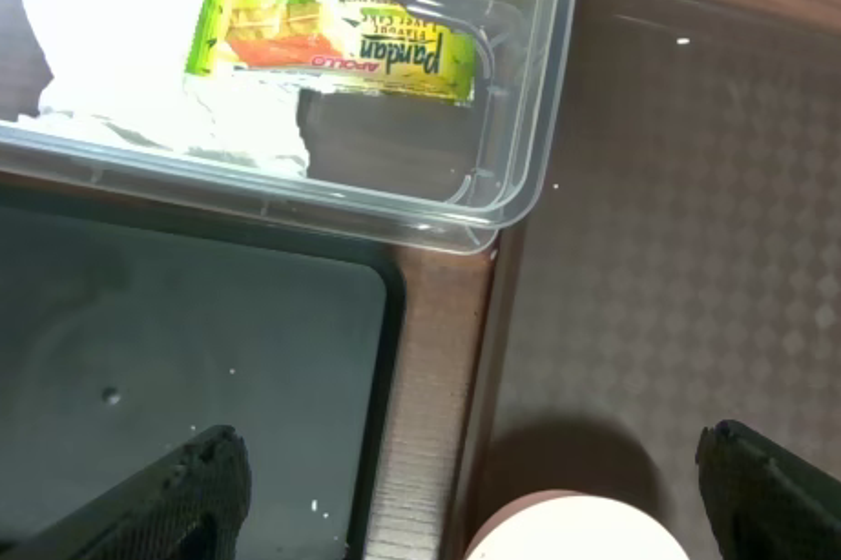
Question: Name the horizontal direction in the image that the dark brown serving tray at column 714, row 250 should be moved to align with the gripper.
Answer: Left

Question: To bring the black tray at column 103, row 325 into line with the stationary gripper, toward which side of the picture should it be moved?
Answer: Right

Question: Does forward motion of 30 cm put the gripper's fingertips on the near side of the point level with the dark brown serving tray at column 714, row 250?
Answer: No

